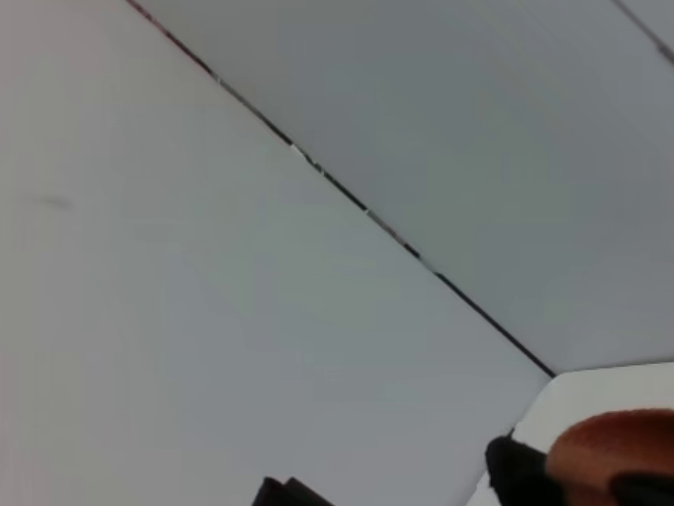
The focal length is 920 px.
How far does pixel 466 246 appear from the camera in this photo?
745 millimetres

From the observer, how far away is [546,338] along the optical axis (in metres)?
0.778

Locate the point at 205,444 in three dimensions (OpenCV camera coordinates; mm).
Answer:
(-104, 152, 749)

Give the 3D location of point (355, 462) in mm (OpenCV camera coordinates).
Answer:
(16, 175, 779)

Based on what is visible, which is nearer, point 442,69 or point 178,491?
point 442,69

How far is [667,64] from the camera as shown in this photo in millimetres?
468

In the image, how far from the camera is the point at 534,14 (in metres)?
0.501

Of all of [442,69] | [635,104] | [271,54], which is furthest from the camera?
[271,54]

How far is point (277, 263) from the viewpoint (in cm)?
78.0

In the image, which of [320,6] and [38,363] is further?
[38,363]

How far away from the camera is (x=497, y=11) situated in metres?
0.517

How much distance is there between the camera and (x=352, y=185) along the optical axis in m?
0.786

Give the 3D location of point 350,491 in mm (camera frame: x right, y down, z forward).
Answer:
(12, 198, 776)

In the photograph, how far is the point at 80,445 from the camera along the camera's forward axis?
724 millimetres

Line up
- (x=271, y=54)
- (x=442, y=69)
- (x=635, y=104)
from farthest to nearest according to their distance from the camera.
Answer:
(x=271, y=54)
(x=442, y=69)
(x=635, y=104)

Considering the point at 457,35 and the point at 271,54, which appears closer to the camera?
the point at 457,35

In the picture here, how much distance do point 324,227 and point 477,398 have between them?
20.3 cm

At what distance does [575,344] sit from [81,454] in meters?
0.397

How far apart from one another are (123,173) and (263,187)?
0.113 meters

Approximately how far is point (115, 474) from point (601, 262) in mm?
400

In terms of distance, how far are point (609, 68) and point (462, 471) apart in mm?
424

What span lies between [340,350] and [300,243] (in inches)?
3.81

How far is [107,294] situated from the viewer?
0.741 m
